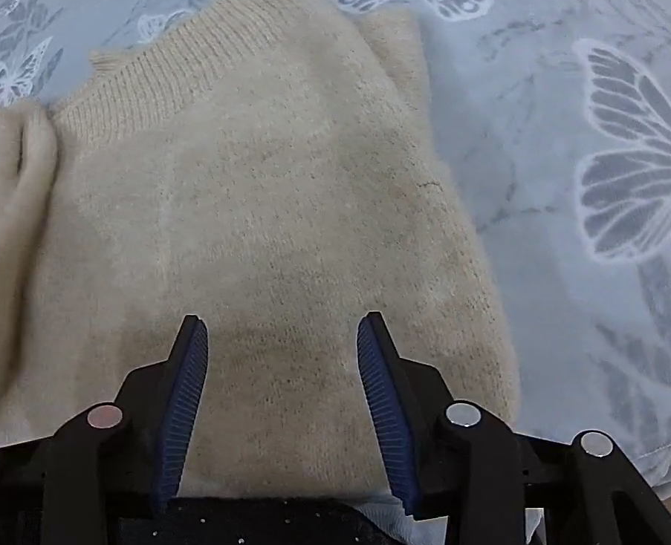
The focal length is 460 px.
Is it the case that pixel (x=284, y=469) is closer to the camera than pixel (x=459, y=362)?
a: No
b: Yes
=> a
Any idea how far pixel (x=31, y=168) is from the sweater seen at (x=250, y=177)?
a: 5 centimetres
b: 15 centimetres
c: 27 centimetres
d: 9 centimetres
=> b
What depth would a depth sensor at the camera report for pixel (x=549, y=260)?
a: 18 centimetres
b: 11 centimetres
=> a
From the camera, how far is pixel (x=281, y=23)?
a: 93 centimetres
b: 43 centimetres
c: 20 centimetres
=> c
